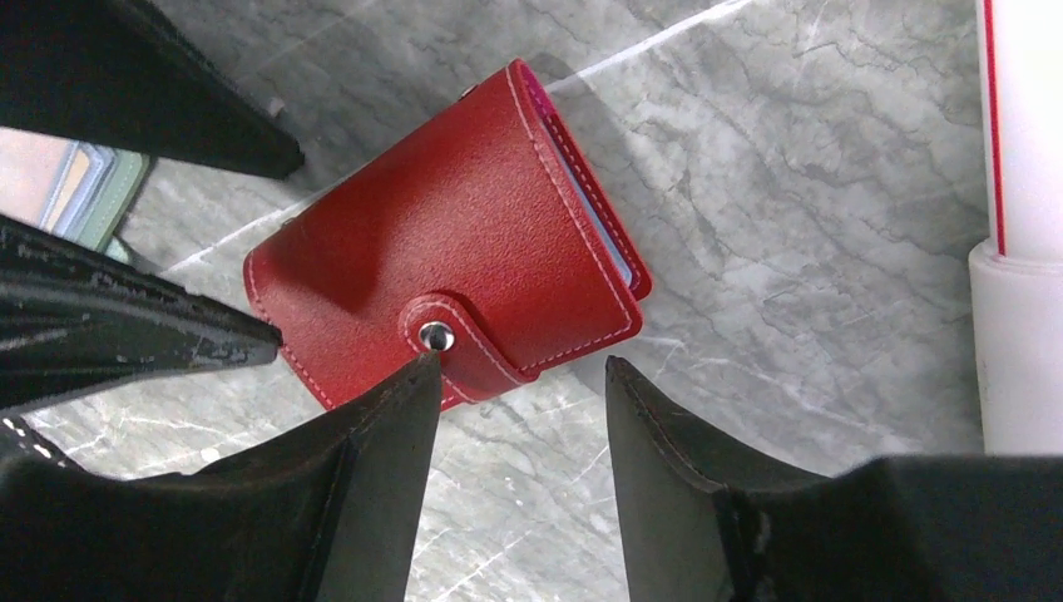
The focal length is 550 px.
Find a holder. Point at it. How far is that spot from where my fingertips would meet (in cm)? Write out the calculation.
Where the fingertips would meet: at (520, 367), depth ≈ 14.9 cm
Holder: at (464, 238), depth ≈ 14.2 cm
Forward = object depth − fingertip depth = 14.2 − 14.9 = -0.7 cm
Right of the fingertips ≈ -1.4 cm
Down from the fingertips ≈ -3.4 cm
Total distance = √(forward² + right² + down²) = √((-0.7)² + (-1.4)² + (-3.4)²) = 3.7 cm
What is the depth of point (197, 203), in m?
0.19
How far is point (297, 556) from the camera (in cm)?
6.2
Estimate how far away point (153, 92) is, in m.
0.14
